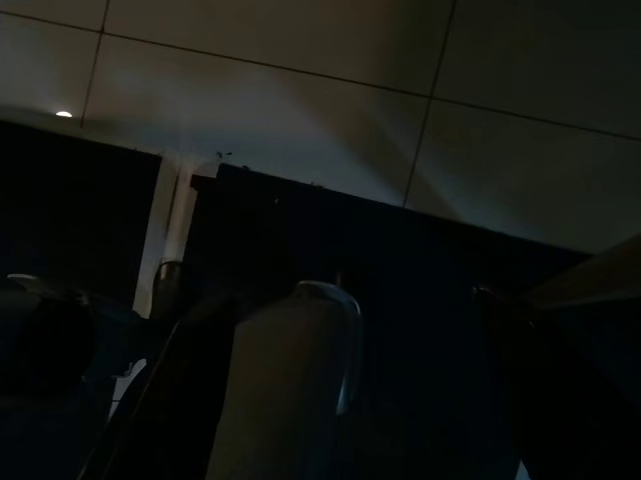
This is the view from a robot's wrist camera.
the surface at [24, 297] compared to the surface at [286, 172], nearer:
surface at [24, 297]
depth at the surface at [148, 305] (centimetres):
69.5
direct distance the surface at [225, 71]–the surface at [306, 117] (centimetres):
15.6
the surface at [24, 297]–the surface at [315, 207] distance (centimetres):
40.1
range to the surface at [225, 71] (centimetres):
66.6
